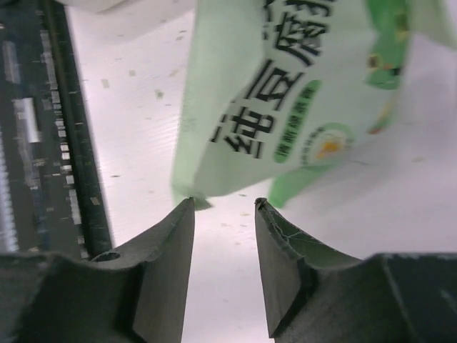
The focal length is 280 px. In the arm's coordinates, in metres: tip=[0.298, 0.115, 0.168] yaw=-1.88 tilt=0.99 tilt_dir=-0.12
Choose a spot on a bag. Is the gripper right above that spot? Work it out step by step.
Bag: at (283, 86)
Where the gripper would land: (265, 198)
Error right in the picture ≈ 0.030 m
Error up in the picture ≈ 0.068 m
Picture right, in the arm's axes = (cos(yaw), sin(yaw)) = (cos(-1.88), sin(-1.88)) = (-0.304, -0.953)
Picture up, in the arm's axes = (-sin(yaw), cos(yaw)) = (0.953, -0.304)
Move = error right × picture right + error up × picture up = 0.030 × (-0.304, -0.953) + 0.068 × (0.953, -0.304) = (0.056, -0.049) m
New position = tip + move = (0.298, 0.115) + (0.056, -0.049) = (0.354, 0.066) m
Distance to move = √(0.056² + (-0.049)²) = 0.074 m
Lined up (within 0.02 m)? 0.074 ≥ 0.02, so no
